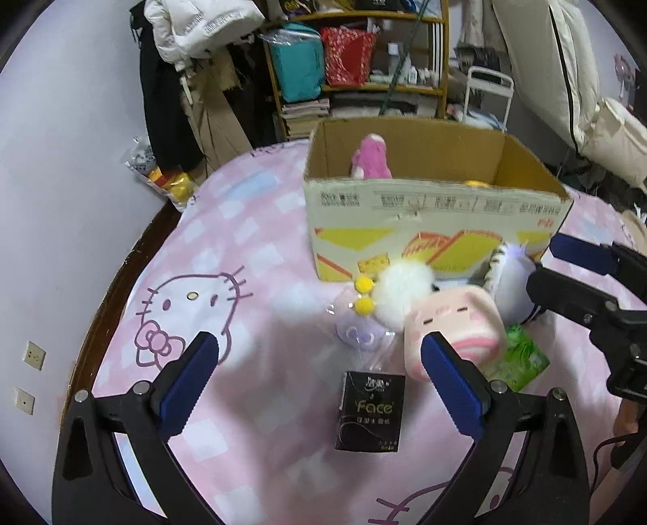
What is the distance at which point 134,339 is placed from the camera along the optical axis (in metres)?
0.233

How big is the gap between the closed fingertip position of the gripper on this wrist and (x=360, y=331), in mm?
81

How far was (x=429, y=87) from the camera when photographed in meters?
0.741

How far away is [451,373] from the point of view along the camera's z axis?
0.251 ft

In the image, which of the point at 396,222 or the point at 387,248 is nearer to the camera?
the point at 396,222

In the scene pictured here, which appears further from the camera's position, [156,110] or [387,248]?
[156,110]

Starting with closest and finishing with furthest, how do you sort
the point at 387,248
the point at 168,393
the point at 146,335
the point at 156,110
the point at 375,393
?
the point at 168,393
the point at 375,393
the point at 387,248
the point at 146,335
the point at 156,110

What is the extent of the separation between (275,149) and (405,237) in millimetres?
384

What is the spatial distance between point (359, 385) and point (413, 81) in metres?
1.083

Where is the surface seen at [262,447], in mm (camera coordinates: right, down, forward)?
(-46, 149, 157)

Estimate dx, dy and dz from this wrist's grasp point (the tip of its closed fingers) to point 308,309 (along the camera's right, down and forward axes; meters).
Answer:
(-0.010, 0.007, 0.094)

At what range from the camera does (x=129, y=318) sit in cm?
25.5

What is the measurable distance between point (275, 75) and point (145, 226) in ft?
2.863

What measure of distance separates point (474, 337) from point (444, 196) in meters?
0.094

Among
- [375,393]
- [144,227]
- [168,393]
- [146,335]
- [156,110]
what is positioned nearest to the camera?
[168,393]

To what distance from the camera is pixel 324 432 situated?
0.534 feet

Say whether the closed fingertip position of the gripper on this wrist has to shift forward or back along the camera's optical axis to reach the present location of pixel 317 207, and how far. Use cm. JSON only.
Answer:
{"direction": "forward", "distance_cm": 3.6}

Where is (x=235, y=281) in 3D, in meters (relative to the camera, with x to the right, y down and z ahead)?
(-0.092, 0.020, 0.262)

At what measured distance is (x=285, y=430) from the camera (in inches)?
6.53

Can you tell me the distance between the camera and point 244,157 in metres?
0.477

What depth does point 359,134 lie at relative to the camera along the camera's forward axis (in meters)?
0.252

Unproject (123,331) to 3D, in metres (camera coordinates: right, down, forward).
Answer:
(-0.257, 0.089, 0.241)

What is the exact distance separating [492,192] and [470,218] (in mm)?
28

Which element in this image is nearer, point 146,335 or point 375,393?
point 375,393

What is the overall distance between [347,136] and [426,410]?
0.926 ft

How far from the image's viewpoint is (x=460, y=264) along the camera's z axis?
0.202m

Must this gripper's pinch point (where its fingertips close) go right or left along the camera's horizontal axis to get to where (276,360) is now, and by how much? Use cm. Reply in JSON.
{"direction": "left", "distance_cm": 3.7}
